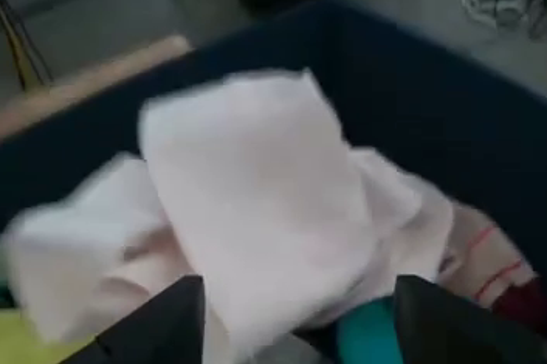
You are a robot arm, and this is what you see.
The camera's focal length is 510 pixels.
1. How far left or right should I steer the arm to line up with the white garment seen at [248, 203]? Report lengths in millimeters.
12 to the left
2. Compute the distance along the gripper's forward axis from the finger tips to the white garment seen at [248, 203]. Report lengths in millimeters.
76
